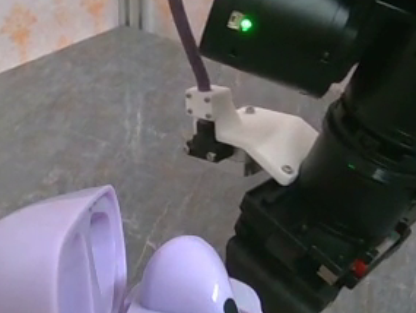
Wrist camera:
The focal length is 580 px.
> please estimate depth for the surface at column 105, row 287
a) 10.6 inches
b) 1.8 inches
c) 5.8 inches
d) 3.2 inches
d
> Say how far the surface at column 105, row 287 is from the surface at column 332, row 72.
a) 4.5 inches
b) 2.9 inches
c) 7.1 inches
c
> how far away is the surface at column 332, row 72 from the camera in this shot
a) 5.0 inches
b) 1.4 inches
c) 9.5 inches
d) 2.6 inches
c
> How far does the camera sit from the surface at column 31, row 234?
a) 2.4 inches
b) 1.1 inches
a
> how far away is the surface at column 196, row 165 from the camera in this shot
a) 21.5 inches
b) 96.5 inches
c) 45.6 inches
a
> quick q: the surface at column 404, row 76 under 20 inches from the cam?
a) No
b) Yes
b
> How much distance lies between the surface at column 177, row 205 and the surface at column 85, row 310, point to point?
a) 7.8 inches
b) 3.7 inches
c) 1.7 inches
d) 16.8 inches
d
